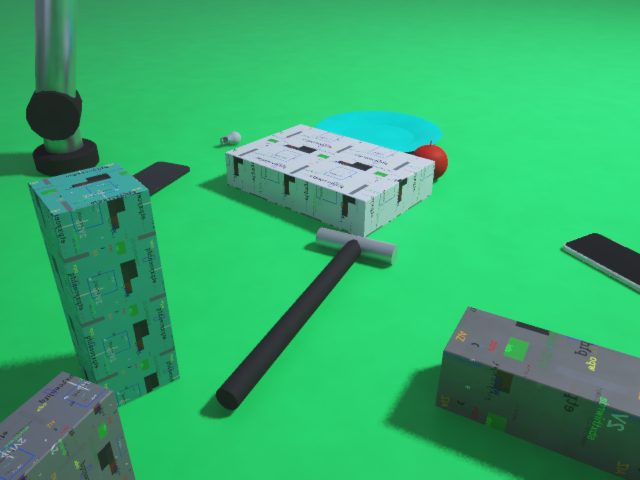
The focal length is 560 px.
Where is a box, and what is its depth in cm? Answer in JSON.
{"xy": [109, 277], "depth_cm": 46.8}
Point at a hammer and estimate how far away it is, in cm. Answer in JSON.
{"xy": [302, 310], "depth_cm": 62.0}
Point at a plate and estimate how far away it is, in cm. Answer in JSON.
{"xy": [383, 129], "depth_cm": 119.8}
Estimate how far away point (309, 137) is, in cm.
99.3
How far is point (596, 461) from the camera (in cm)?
46.8
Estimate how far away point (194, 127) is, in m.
1.22
